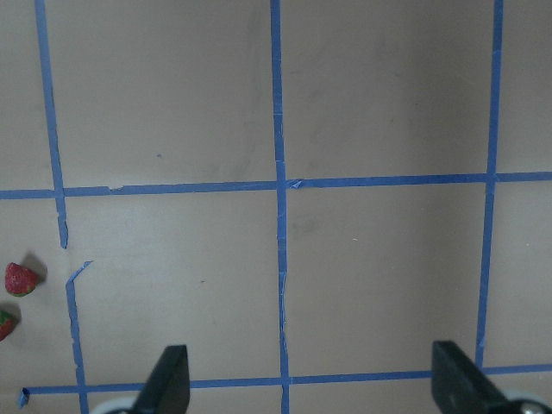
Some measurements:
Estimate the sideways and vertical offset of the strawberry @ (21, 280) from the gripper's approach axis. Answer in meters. left 0.287 m; down 0.047 m
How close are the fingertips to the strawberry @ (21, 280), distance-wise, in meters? 0.389 m
